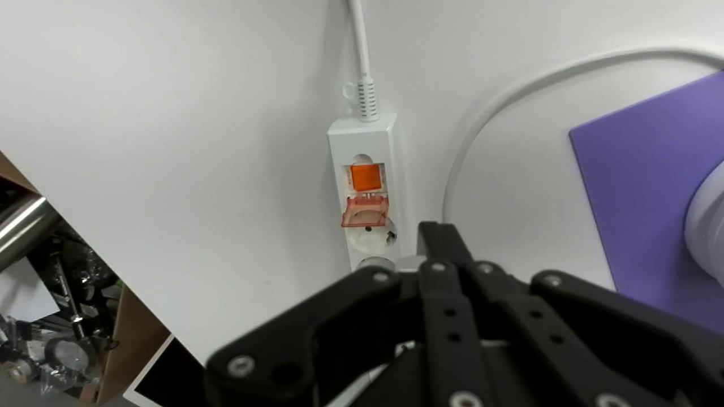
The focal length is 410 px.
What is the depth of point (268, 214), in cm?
38.8
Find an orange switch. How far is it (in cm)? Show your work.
Location: (365, 173)
Endpoints: (352, 178), (380, 176)
Size in the image = √((380 - 352)² + (178 - 176)²) = 28 px
Actual size ≈ 2.1 cm
Distance from the camera = focal length · actual size / size in the image = 410 · 2.1 / 28 = 30.8 cm
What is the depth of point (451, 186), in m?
0.344
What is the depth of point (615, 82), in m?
0.289
